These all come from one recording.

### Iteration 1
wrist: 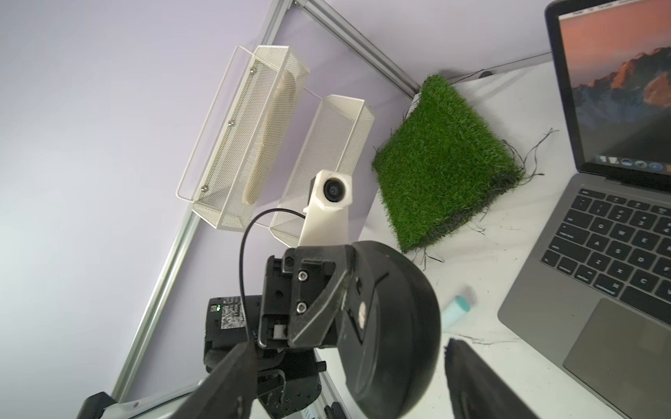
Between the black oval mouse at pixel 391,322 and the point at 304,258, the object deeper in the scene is the point at 304,258.

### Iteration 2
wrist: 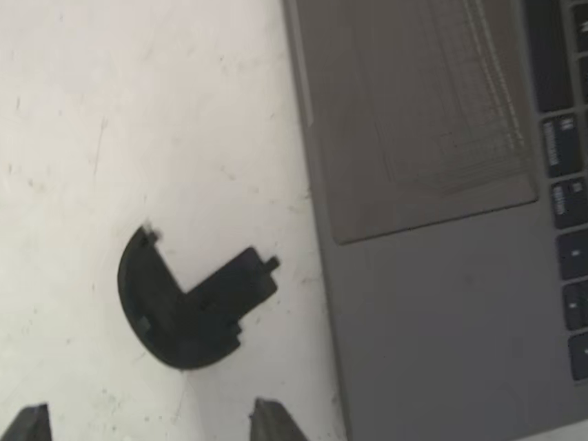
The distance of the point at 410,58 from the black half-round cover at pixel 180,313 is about 5 in.
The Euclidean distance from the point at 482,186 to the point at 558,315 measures 2 in.
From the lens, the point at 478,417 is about 9 in away.
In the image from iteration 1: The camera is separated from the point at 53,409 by 23 in.
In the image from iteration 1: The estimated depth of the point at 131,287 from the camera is 23 in.

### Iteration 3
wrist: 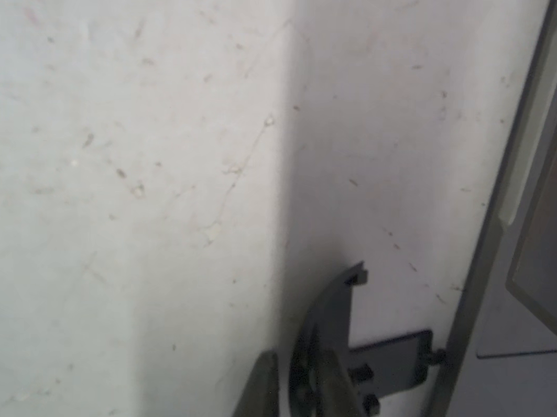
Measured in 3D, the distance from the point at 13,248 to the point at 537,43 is 5 in.
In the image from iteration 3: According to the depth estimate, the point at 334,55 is 3 in from the camera.
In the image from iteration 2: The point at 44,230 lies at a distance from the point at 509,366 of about 7 in.
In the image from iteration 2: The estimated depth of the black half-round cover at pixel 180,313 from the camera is 7 in.
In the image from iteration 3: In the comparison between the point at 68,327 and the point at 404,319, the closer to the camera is the point at 68,327.
